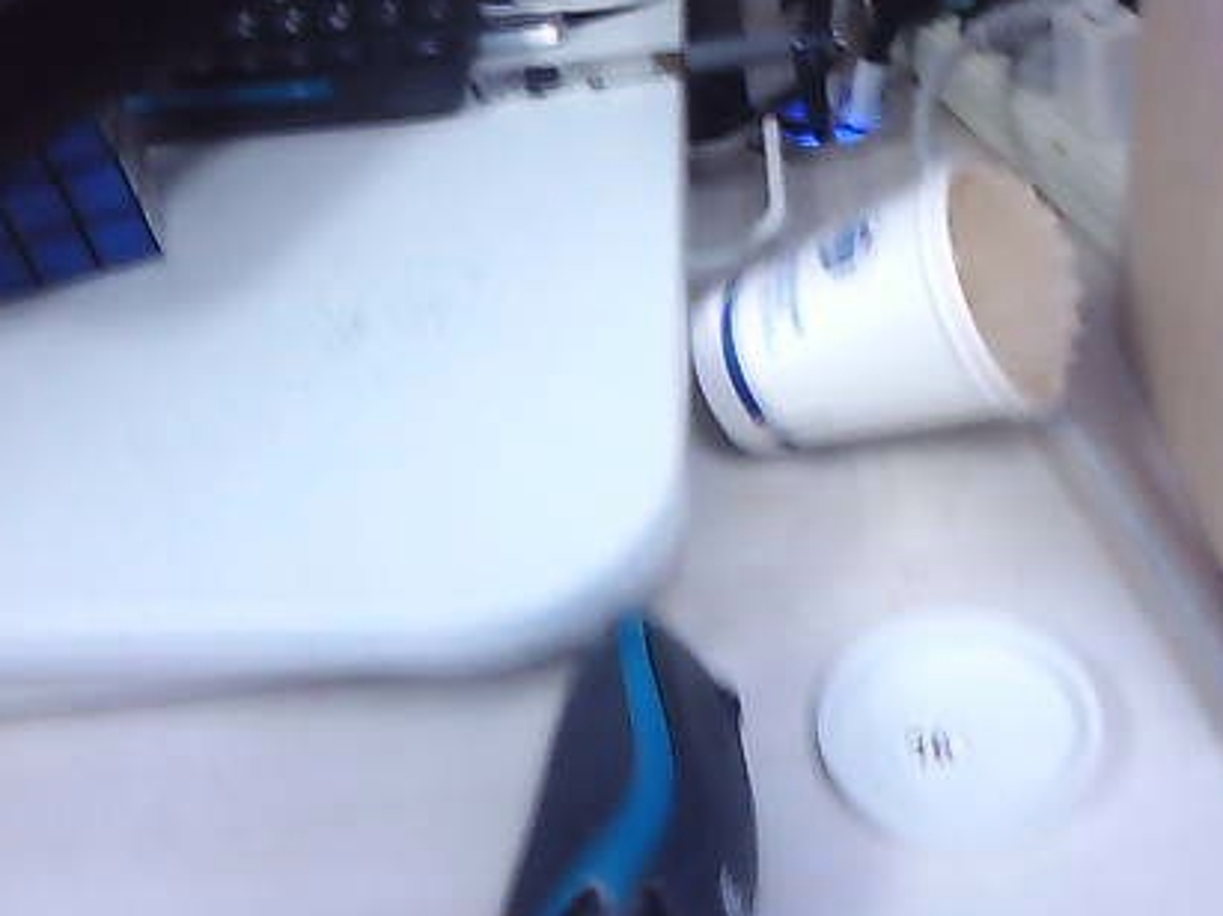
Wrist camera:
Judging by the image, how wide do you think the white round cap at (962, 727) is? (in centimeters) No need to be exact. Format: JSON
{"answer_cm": 7}

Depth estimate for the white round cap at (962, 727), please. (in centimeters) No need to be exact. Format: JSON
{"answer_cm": 34}

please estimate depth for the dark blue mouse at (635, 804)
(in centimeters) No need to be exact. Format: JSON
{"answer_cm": 27}

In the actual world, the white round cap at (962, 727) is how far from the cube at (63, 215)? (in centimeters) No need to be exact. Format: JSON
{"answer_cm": 32}

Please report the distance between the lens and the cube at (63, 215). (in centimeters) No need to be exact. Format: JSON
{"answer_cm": 44}

